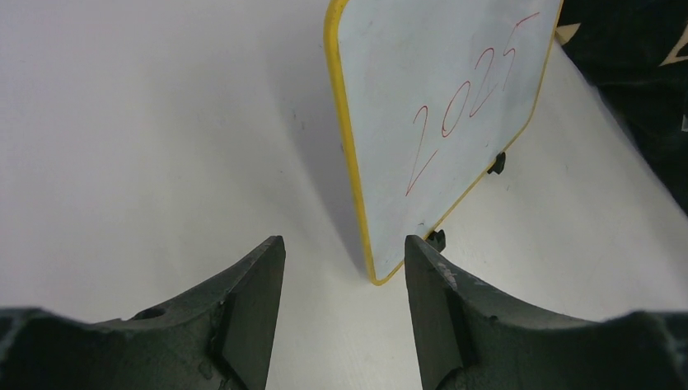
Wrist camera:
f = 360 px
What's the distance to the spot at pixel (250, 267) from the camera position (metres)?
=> 0.105 m.
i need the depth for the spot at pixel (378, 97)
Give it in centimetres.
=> 22.7 cm.
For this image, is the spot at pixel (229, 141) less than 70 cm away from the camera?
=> Yes.
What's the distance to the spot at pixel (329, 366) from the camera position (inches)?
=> 13.4 in.
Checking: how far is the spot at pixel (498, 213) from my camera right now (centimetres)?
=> 47.9 cm.
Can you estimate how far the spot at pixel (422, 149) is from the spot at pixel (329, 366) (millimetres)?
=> 222 mm.
